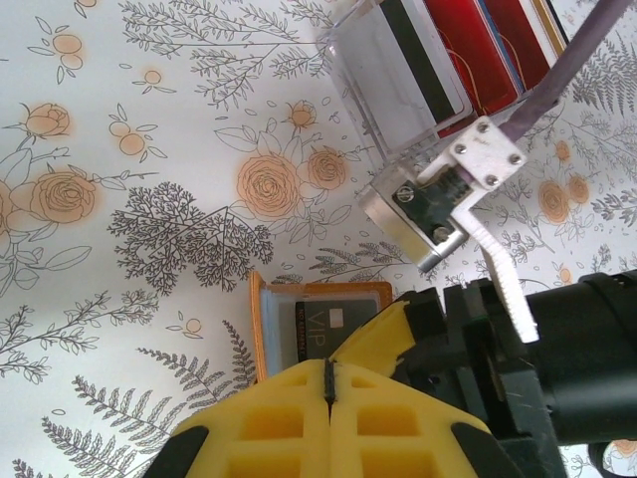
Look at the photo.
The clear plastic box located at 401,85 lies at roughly 24.8cm from the camera.
